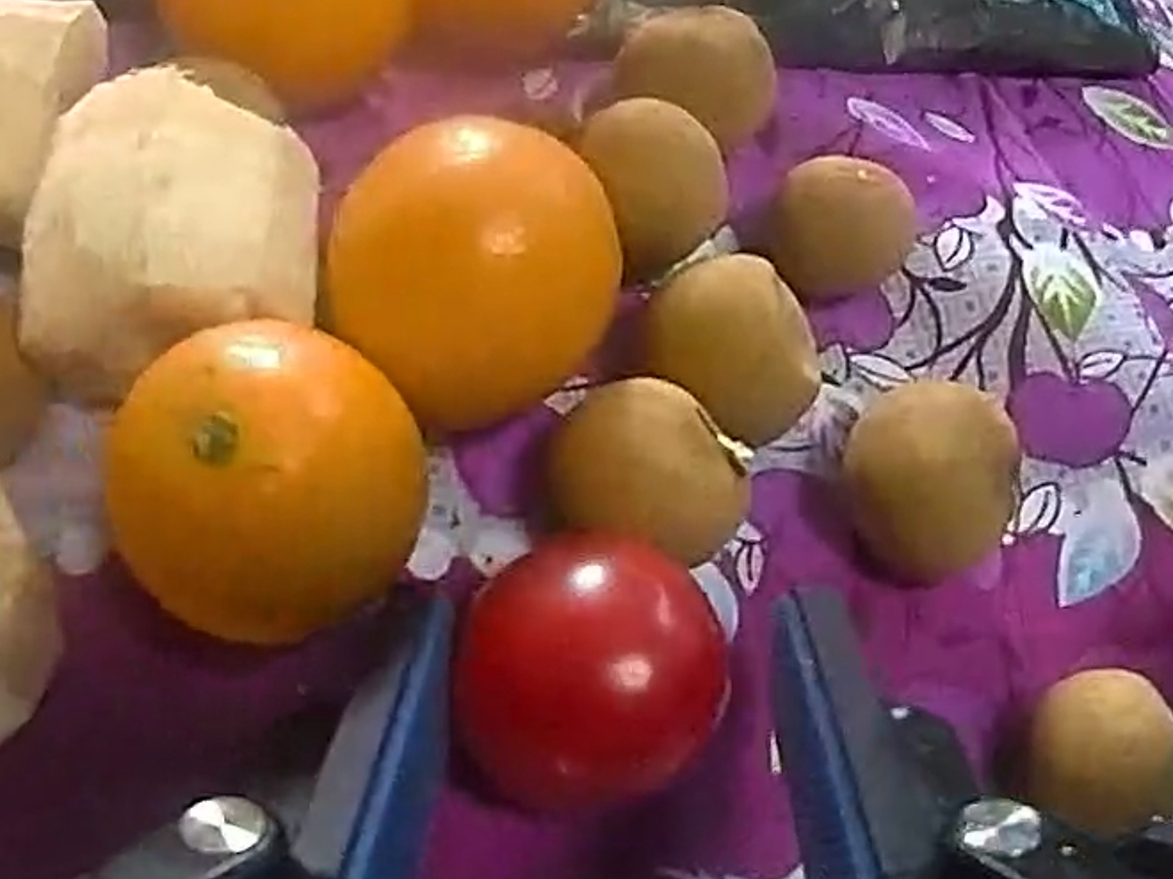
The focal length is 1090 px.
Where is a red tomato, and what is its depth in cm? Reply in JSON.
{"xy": [591, 671], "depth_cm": 10.7}
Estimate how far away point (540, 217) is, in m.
0.130
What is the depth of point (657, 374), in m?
0.143
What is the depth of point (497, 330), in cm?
12.8
